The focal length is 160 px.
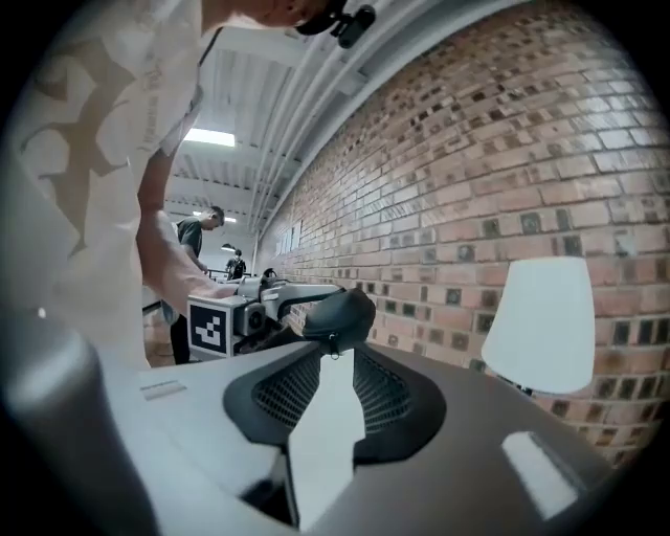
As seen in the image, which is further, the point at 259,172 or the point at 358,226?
the point at 259,172

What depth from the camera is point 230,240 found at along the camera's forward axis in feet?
12.49

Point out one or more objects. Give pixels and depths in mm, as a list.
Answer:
- case (340, 311): 153 mm

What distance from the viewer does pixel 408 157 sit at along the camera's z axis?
543 mm

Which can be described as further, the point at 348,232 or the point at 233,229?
the point at 233,229

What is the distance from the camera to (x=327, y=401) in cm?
33.3

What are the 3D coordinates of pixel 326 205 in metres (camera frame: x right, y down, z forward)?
(-0.088, -0.445, 1.133)

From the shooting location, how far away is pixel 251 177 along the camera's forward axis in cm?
285.5

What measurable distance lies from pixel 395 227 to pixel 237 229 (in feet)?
14.67

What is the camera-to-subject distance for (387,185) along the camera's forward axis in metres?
0.63

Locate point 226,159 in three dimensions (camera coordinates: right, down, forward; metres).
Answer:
(-1.717, -1.636, 1.882)

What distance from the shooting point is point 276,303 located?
0.19m

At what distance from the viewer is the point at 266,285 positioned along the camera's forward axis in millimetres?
204

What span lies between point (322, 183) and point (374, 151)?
607 millimetres

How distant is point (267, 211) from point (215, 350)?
432.5 centimetres

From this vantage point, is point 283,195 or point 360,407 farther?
point 283,195

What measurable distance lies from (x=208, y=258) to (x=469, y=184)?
16.657ft

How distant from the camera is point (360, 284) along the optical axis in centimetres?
72.1
